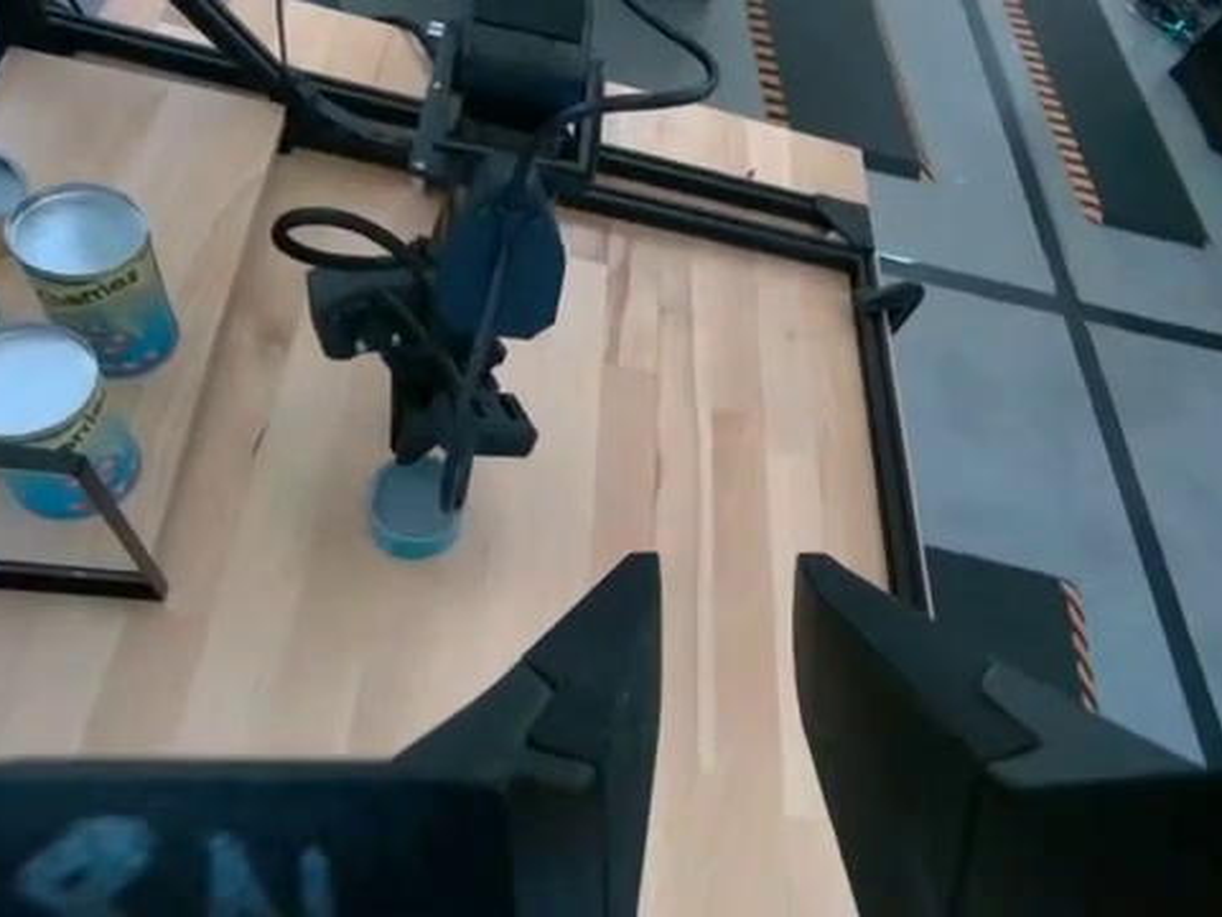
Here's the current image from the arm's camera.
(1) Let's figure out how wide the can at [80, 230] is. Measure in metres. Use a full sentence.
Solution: To fit around the can at [80, 230], the fingers should spread 0.067 m.
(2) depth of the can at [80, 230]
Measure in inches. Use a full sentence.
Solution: The distance from the camera to the can at [80, 230] is 17.9 in.
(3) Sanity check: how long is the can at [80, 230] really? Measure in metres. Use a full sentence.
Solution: The longest visible dimension of the can at [80, 230] is 0.115 m.
